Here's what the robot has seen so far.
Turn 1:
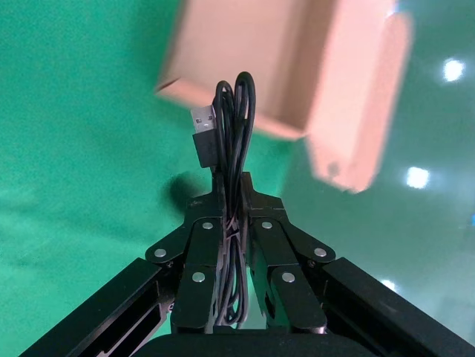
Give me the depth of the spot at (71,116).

29.2cm

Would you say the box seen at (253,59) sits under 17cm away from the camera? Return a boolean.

false

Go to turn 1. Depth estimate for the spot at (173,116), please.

34.4cm

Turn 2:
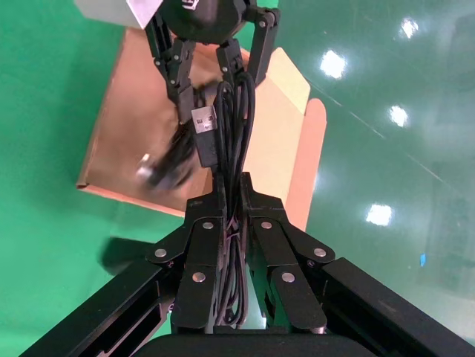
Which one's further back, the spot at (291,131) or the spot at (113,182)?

the spot at (291,131)

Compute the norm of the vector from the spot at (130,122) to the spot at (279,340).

37.4cm

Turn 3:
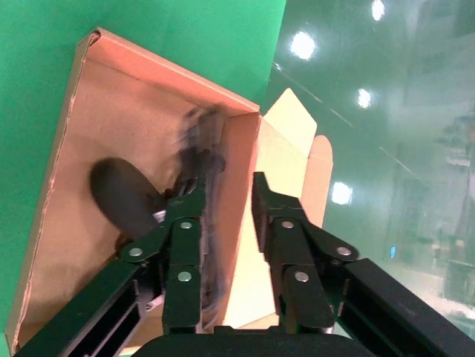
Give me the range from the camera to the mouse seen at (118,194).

26.0cm

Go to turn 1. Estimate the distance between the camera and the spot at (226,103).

14.7cm

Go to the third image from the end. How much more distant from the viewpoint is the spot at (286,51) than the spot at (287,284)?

32.3cm

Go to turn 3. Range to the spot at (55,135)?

24.5cm

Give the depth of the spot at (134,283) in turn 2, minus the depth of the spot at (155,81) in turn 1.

-24.2cm

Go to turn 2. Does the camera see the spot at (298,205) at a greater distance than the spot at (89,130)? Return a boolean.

true

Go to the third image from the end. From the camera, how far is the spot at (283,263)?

9.6cm

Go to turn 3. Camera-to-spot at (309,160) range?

48.3cm

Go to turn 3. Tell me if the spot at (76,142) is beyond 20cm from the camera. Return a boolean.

true

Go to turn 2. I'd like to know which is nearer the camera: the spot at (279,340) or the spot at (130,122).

the spot at (279,340)

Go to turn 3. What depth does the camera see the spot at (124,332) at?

8.8cm

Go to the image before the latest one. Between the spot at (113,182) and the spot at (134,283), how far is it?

31.9cm

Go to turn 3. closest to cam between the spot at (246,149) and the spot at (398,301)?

the spot at (398,301)

